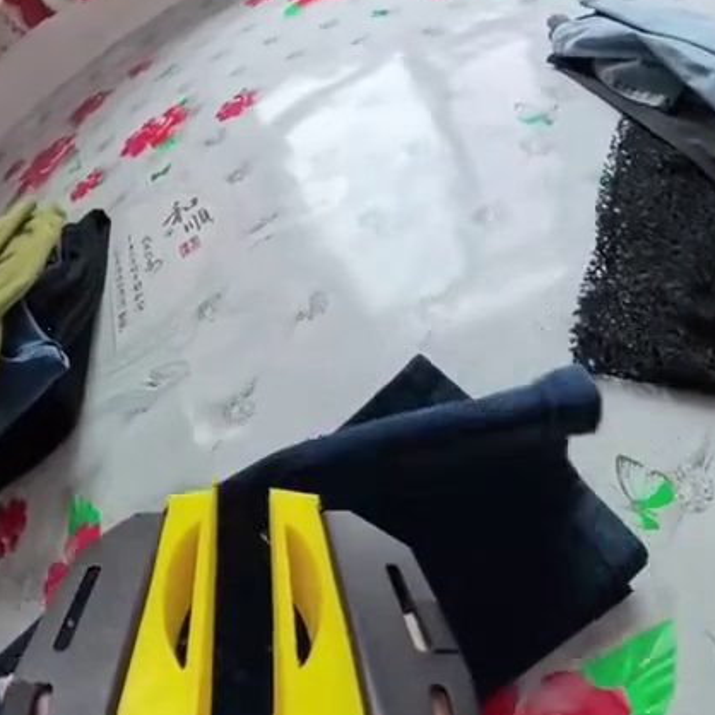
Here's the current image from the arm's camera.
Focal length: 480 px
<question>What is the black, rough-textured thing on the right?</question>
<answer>It looks like a piece of black, lacy or nubby fabric.</answer>
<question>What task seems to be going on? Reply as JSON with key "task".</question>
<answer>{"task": "folding clothes"}</answer>
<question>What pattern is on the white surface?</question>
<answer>red flowers and green butterflies</answer>
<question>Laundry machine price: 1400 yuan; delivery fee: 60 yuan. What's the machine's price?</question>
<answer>The laundry machine costs 1400 yuan.</answer>
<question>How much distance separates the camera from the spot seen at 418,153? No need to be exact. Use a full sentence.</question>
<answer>The distance between the lens and the spot seen at 418,153 is 21 inches.</answer>
